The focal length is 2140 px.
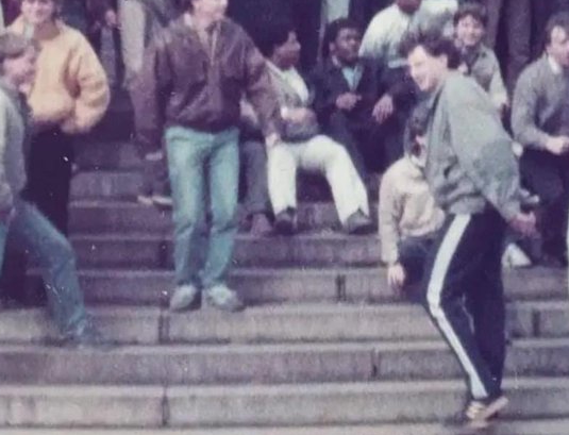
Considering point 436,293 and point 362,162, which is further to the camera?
point 362,162

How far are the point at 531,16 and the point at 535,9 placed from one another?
2.1 inches

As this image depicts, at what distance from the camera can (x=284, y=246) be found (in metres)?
12.0

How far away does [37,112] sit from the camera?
1088 cm

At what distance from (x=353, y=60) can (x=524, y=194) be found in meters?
1.68

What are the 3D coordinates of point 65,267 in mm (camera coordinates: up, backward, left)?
(-247, -10716, 1088)

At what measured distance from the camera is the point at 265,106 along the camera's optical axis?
11.8m

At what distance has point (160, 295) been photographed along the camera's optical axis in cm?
1147

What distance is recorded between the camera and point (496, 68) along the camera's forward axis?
1222 centimetres

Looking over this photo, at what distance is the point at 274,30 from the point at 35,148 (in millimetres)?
2296

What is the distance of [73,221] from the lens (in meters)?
11.8

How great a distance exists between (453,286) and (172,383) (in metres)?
1.50

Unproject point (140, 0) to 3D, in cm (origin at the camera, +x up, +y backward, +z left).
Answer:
(127, -1248, 84)

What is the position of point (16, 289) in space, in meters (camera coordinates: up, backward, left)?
(-0.37, -11.06, 1.37)

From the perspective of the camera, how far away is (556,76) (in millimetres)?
11585

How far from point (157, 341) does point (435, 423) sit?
1547 millimetres

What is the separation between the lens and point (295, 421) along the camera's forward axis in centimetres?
1051

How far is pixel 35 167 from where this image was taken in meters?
11.0

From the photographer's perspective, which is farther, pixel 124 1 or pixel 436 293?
pixel 124 1

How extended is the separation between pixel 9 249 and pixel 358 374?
6.16ft
